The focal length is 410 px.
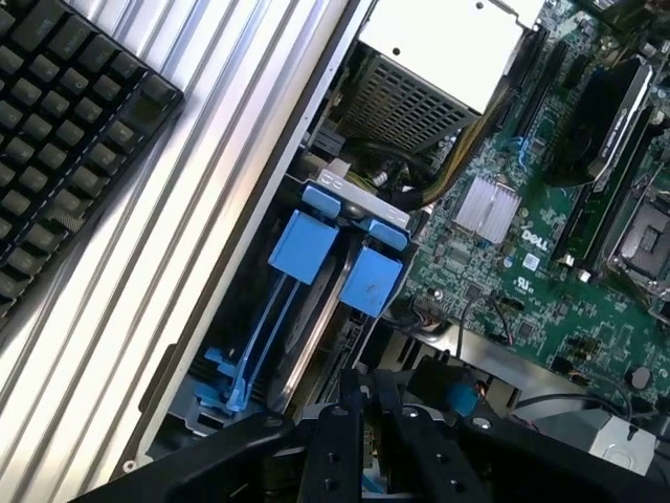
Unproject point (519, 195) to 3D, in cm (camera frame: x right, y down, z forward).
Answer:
(15.5, -5.1, 34.3)

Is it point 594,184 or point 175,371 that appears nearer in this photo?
point 175,371

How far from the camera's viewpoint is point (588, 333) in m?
0.361

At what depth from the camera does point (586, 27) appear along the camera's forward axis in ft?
1.133

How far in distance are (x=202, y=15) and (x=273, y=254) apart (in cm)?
24.8

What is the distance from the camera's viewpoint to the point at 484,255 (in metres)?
0.339

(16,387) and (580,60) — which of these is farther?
(580,60)

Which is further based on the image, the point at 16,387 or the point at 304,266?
the point at 16,387

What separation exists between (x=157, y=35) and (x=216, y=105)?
6.7 cm

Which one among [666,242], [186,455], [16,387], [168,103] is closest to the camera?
[186,455]

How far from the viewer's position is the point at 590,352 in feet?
1.154

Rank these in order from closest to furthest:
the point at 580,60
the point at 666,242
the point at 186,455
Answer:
the point at 186,455 → the point at 580,60 → the point at 666,242

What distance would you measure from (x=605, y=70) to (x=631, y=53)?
21 millimetres

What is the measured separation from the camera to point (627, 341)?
36.8cm

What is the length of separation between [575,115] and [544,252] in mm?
112

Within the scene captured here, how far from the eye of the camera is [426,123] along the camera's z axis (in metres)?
0.211

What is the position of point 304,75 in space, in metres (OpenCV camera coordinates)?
(-0.025, -0.147, 0.335)

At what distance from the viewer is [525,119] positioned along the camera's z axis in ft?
1.097

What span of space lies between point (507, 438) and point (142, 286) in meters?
0.298

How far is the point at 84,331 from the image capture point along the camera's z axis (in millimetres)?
317

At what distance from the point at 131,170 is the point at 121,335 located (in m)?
0.129

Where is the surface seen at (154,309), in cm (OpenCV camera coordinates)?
(-14.2, 4.2, 32.5)

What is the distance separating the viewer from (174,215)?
323 mm
